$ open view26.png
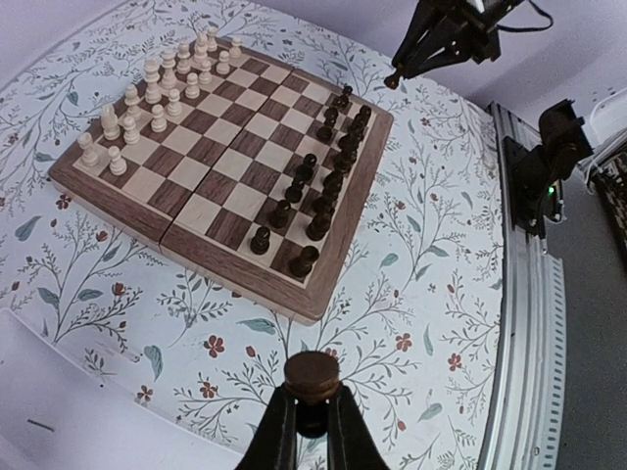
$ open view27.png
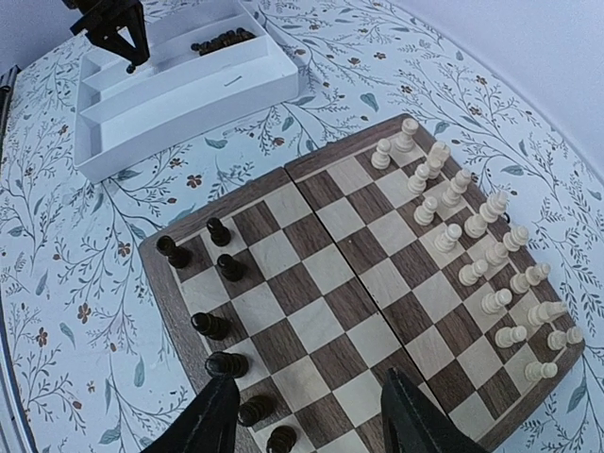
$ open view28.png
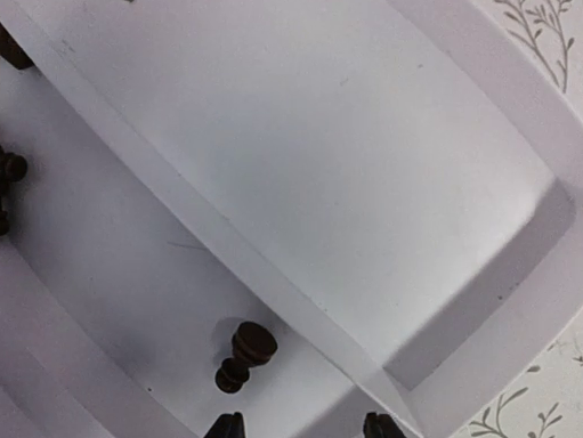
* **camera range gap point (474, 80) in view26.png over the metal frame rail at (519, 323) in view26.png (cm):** 22.9
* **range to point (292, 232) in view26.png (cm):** 28.5
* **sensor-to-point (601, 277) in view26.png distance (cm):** 43.3
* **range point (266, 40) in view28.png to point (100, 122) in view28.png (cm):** 6.9
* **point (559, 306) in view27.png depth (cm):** 17.4
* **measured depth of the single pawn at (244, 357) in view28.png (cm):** 13.0
